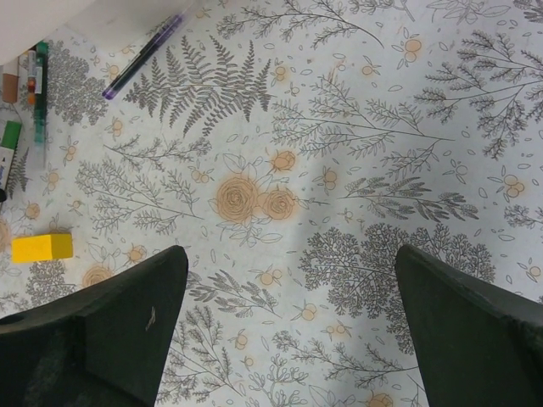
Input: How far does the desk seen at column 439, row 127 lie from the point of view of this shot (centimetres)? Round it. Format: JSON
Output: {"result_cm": 29}
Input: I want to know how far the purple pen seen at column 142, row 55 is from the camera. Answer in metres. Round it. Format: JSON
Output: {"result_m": 0.37}
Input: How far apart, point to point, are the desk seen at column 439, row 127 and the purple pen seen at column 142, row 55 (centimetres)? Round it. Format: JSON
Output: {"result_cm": 29}
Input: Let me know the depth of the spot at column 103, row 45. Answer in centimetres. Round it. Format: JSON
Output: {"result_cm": 39}
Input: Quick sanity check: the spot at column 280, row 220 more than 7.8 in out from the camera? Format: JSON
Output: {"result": true}
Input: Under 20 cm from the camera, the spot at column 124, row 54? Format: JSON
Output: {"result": false}
